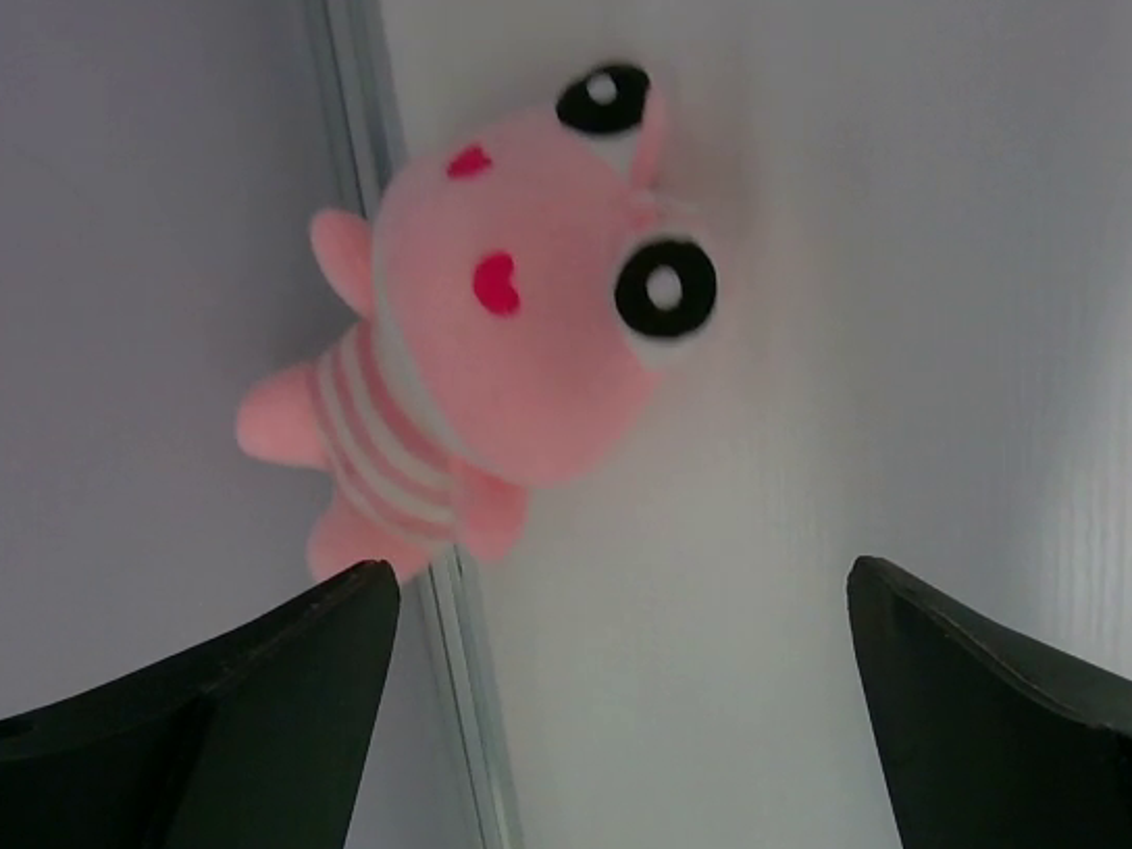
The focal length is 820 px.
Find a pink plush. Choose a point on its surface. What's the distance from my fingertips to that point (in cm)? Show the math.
Where the fingertips would meet: at (619, 578), depth ≈ 14.9 cm
Pink plush: at (527, 286), depth ≈ 24.3 cm
Ahead = object depth - fingertip depth = 24.3 - 14.9 = 9.4 cm
Right of the fingertips ≈ -2.7 cm
Down from the fingertips ≈ -7.5 cm
Straight-line distance = √(ahead² + right² + down²) = √(9.4² + (-2.7)² + (-7.5)²) = 12.3 cm
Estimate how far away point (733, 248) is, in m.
0.271
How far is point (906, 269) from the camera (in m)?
0.250
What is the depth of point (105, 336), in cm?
29.2
